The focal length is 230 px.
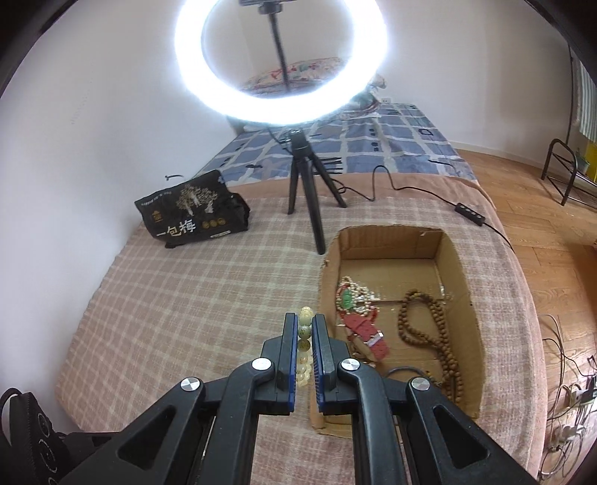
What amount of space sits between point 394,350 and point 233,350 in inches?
8.39

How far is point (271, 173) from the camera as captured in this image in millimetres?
644

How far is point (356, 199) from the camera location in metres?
0.463

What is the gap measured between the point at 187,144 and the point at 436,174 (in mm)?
894

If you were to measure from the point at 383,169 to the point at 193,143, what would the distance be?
0.762 m

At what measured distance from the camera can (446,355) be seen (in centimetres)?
20.9

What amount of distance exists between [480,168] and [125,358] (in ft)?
5.938

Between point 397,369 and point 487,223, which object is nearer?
point 397,369

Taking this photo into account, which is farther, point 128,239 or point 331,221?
point 128,239

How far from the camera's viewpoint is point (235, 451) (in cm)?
3.9

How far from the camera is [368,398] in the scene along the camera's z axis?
0.061 meters

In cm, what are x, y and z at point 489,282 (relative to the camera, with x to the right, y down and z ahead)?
(29.4, 3.6, 26.7)

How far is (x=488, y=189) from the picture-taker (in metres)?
0.895

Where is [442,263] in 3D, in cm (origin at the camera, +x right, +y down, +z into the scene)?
(20.5, 0.6, 28.8)

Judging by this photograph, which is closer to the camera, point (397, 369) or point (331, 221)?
point (397, 369)

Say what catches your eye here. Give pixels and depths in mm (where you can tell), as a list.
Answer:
- box [456,279]: 244 mm
- brown bead necklace [437,328]
- green stone [349,296]: 300 mm
- black tripod [308,186]: 348 mm
- cream bead bracelet [305,323]
- red bracelet [368,334]

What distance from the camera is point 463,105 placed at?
3.236ft

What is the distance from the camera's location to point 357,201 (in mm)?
459
